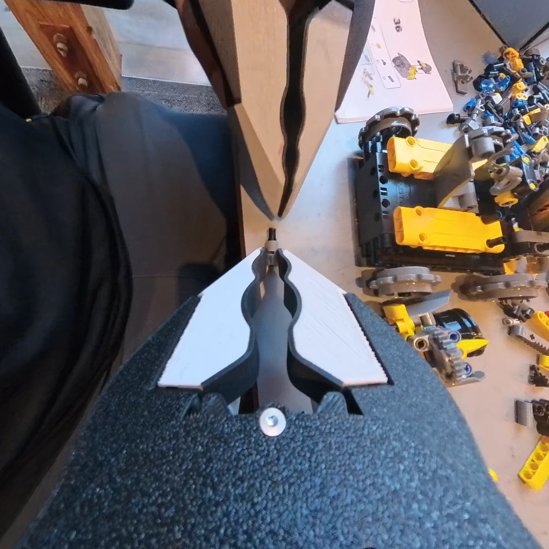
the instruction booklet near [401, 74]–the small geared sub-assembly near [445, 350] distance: 24.7 cm
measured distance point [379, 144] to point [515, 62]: 24.4 cm
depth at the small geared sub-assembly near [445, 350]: 11.0 cm
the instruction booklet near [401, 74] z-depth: 21.3 cm
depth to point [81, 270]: 16.3 cm
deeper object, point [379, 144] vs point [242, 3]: point [379, 144]
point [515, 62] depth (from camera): 24.0 cm
